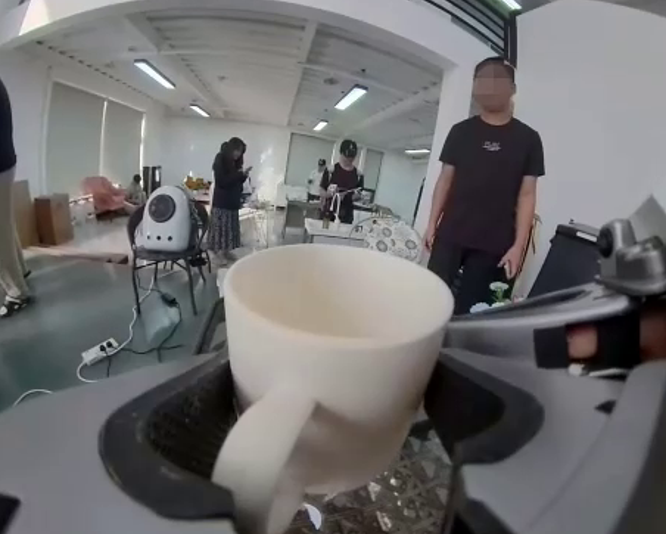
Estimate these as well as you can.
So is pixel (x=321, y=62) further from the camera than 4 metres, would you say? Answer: no
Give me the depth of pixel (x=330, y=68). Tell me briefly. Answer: 2.47 metres from the camera.
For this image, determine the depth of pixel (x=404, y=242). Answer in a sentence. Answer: I'd say 1.58 metres.
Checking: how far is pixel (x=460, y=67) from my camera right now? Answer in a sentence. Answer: That's 1.52 metres.
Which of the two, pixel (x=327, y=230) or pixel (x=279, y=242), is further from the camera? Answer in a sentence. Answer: Pixel (x=279, y=242) is deeper.
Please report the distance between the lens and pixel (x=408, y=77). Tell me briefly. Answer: 2.37 metres or so.
